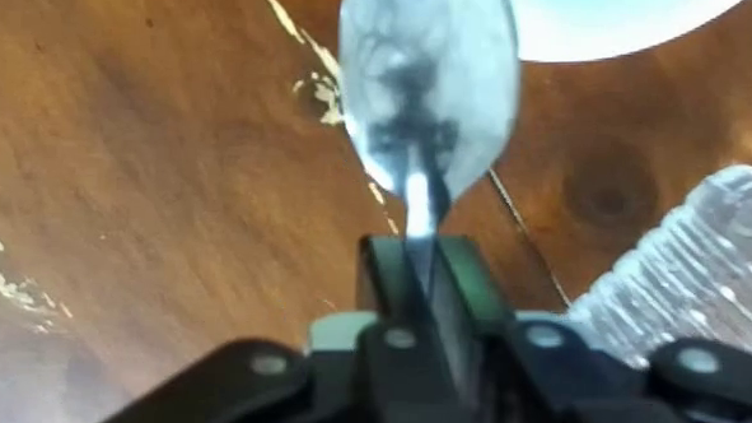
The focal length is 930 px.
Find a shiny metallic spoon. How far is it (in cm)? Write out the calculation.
Pixel: (429, 28)
Opposite edges: (343, 109), (519, 99)
Apparent size = √((519 - 343)² + (109 - 99)²) = 176 px
Real size ≈ 2.9 cm
Distance from the camera = focal length · real size / apparent size = 930 · 2.9 / 176 = 15.3 cm
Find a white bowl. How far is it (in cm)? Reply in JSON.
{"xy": [616, 0], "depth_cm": 24.6}
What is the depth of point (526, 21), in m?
0.244
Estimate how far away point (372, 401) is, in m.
0.106
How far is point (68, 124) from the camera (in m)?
0.285
